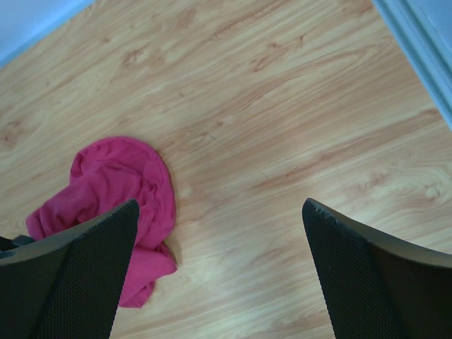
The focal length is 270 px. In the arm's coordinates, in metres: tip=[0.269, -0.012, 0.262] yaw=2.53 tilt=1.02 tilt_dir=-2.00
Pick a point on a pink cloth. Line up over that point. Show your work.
Pink cloth: pixel (116, 169)
Where the gripper would land: (274, 203)
Error right in the picture: about -0.239 m
Error up in the picture: about 0.053 m
Picture right, in the arm's axes = (cos(yaw), sin(yaw)) = (cos(2.53), sin(2.53)) = (-0.819, 0.574)
Picture up, in the arm's axes = (-sin(yaw), cos(yaw)) = (-0.574, -0.819)
Move = error right * picture right + error up * picture up = -0.239 * (-0.819, 0.574) + 0.053 * (-0.574, -0.819) = (0.165, -0.181) m
New position = tip + move = (0.269, -0.012) + (0.165, -0.181) = (0.434, -0.193) m
Distance to move = sqrt(0.165^2 + (-0.181)^2) = 0.245 m
Lined up already (within 0.02 m)? 0.245 >= 0.02, so no
